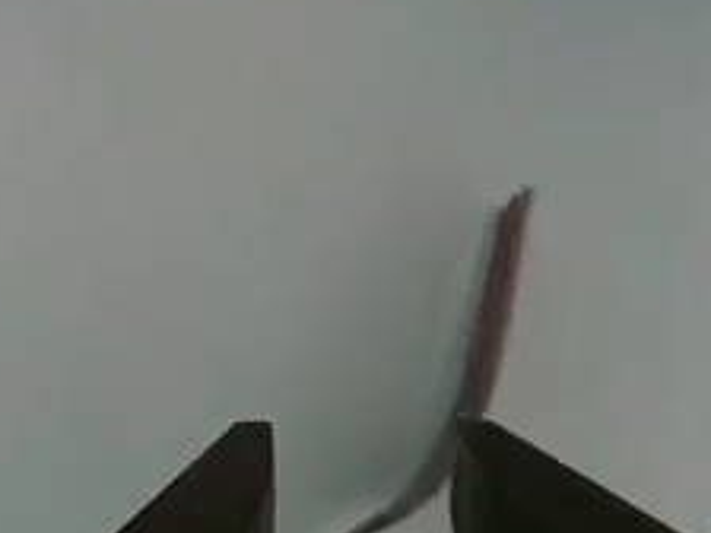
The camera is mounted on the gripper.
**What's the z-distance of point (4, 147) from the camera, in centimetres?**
approx. 18.8 cm

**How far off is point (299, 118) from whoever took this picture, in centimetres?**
approx. 20.2 cm

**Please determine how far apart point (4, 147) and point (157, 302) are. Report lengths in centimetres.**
approx. 4.1 cm

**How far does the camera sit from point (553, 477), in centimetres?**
approx. 9.1 cm

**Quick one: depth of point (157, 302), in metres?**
approx. 0.193 m

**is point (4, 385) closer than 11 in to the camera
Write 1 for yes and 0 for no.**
1

